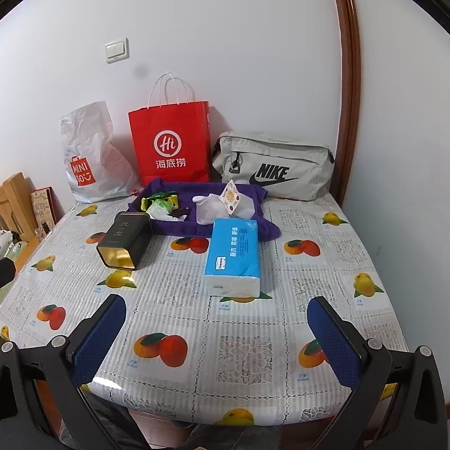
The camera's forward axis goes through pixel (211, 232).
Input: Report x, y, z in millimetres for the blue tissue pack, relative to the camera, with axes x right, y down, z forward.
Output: (26, 38, 343)
